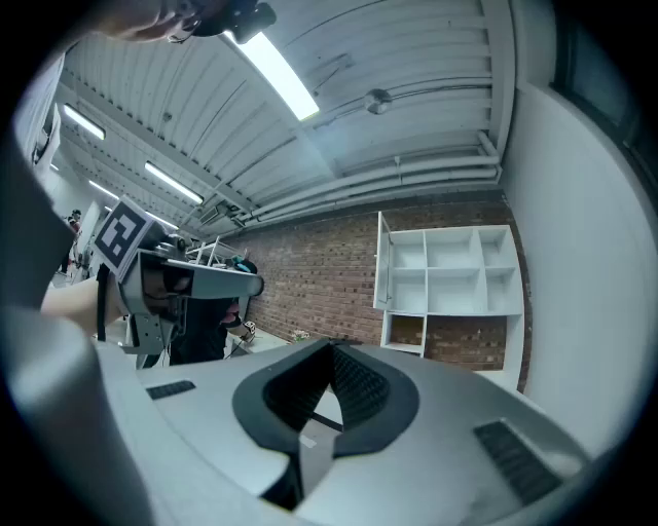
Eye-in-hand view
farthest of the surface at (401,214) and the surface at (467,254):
The surface at (401,214)
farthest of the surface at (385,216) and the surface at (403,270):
The surface at (385,216)
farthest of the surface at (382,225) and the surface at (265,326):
The surface at (265,326)
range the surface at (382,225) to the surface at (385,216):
0.75m
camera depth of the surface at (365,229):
1.78m
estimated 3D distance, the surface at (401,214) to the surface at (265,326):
2.28m
